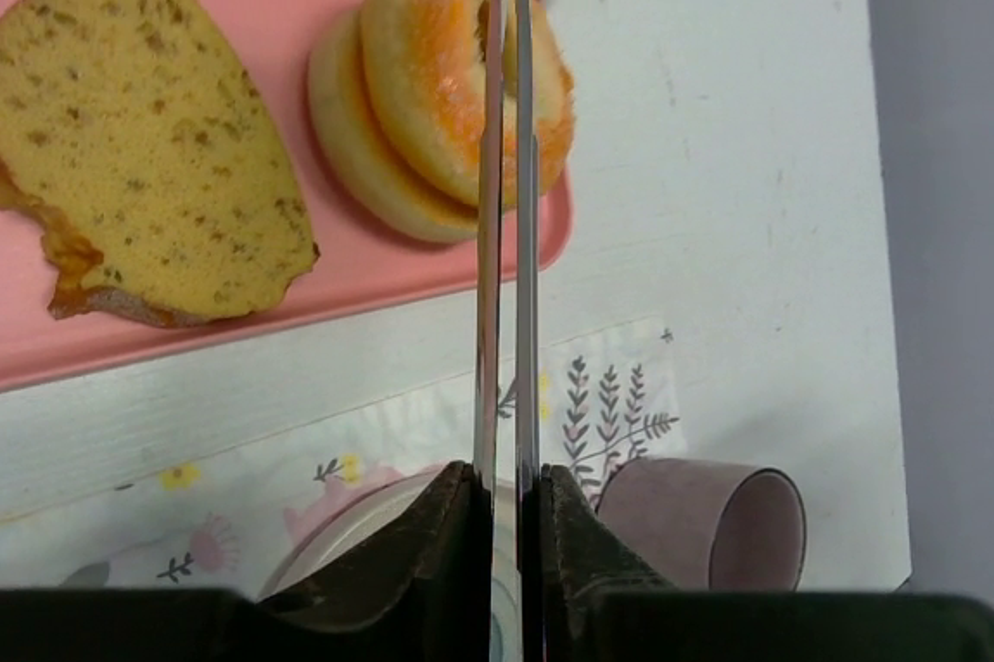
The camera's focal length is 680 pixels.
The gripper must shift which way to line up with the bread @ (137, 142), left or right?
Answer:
Left.
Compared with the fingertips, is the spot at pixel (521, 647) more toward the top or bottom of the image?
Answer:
Bottom.
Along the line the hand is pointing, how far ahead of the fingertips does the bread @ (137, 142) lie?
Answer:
Approx. 11.8 centimetres.
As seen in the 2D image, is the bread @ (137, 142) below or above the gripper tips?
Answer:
Above.
